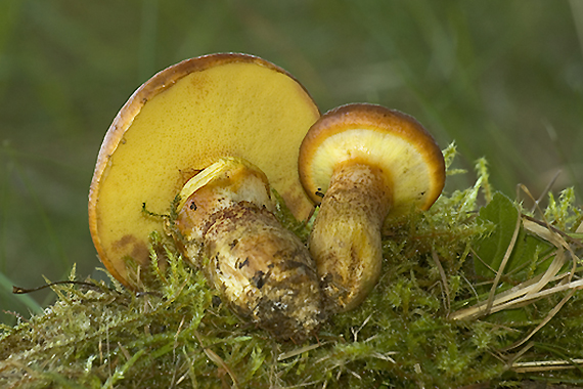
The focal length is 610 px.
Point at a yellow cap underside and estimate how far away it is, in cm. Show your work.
Pixel: (197, 142)
Edges: (97, 214), (300, 87)
Size in the image = √((300 - 97)² + (214 - 87)²) = 239 px
True size ≈ 7.9 cm
Depth = focal length × true size / size in the image = 610 × 7.9 / 239 = 20.2 cm
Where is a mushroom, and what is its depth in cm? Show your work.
Pixel: (214, 183)
Edges: (167, 69), (277, 337)
Size in the image = √((277 - 167)² + (337 - 69)²) = 290 px
True size ≈ 9.3 cm
Depth = focal length × true size / size in the image = 610 × 9.3 / 290 = 19.6 cm
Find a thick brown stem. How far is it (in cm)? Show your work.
Pixel: (250, 252)
Edges: (203, 172), (307, 334)
Size in the image = √((307 - 203)² + (334 - 172)²) = 193 px
True size ≈ 5.6 cm
Depth = focal length × true size / size in the image = 610 × 5.6 / 193 = 17.7 cm
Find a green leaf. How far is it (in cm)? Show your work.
Pixel: (502, 242)
Edges: (490, 202), (524, 279)
Size in the image = √((524 - 490)² + (279 - 202)²) = 84 px
True size ≈ 2.6 cm
Depth = focal length × true size / size in the image = 610 × 2.6 / 84 = 18.9 cm
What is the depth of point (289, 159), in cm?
22.7
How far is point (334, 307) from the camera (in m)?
0.173
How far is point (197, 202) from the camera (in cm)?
19.7
